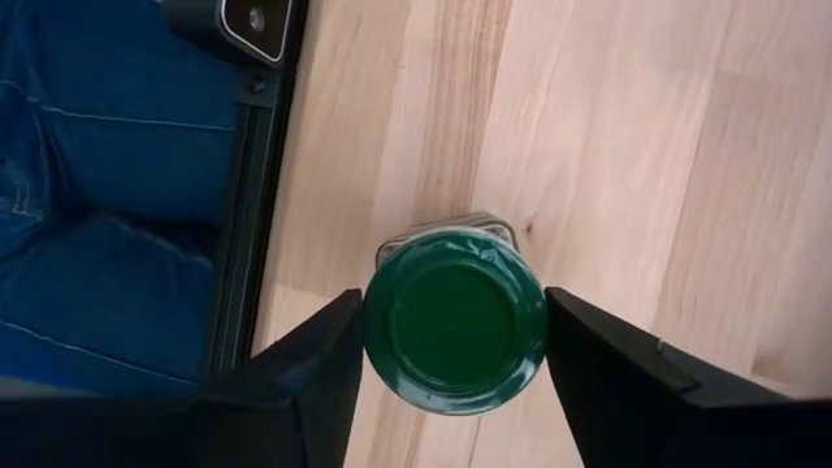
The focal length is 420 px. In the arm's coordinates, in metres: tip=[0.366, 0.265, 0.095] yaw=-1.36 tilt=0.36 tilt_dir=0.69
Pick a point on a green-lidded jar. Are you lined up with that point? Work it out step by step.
Green-lidded jar: at (455, 303)
Going straight down, the gripper lands at: (457, 306)
Error right in the picture ≈ 0.001 m
Error up in the picture ≈ 0.004 m
Picture right, in the arm's axes = (cos(yaw), sin(yaw)) = (cos(-1.36), sin(-1.36)) = (0.209, -0.978)
Picture up, in the arm's axes = (-sin(yaw), cos(yaw)) = (0.978, 0.209)
Move = error right · picture right + error up · picture up = 0.001 · (0.209, -0.978) + 0.004 · (0.978, 0.209) = (0.004, 0.000) m
Goal = tip + move = (0.366, 0.265) + (0.004, 0.000) = (0.370, 0.265) m
Distance to move = √(0.004² + 0.000²) = 0.004 m
Lined up (within 0.02 m)? 0.004 < 0.02, so yes
